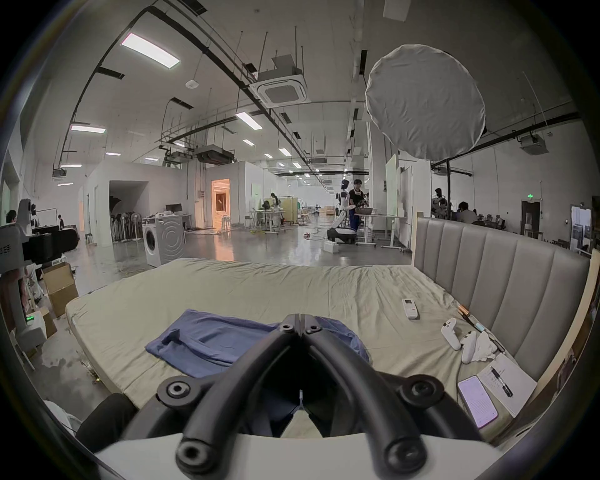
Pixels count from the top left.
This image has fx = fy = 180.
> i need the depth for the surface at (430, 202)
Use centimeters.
~217.0cm.
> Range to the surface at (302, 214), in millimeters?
~7406mm.
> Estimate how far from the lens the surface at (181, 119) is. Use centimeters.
~533.5cm.
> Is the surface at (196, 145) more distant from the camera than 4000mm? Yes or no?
Yes.
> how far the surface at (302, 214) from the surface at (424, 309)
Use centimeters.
~697.5cm.
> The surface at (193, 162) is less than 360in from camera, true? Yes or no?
Yes.
